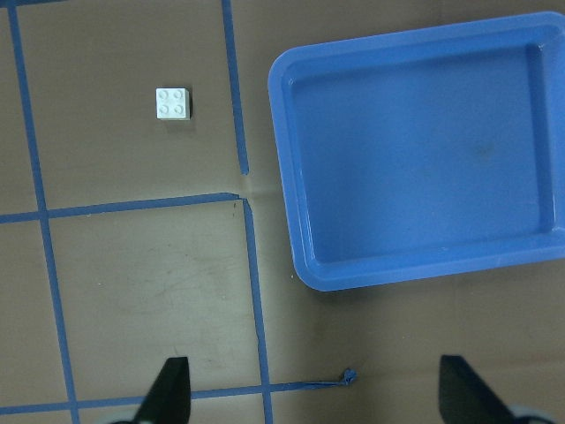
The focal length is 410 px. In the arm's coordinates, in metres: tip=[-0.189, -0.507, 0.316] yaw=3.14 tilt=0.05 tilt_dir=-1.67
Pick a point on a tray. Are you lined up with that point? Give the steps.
Tray: pixel (281, 142)
Spot straight below the gripper: (297, 248)
Offset right in the image ≈ -0.014 m
Offset up in the image ≈ 0.117 m
Image right, in the arm's axes = (cos(yaw), sin(yaw)) = (cos(3.14), sin(3.14)) = (-1.000, 0.002)
Image up, in the arm's axes = (-sin(yaw), cos(yaw)) = (-0.002, -1.000)
Move = offset right × image right + offset up × image up = -0.014 × (-1.000, 0.002) + 0.117 × (-0.002, -1.000) = (0.014, -0.117) m
New position = tip + move = (-0.189, -0.507) + (0.014, -0.117) = (-0.175, -0.624) m
Length of the move = √(0.014² + (-0.117)²) = 0.118 m
Lined up (within 0.02 m)? 0.118 ≥ 0.02, so no
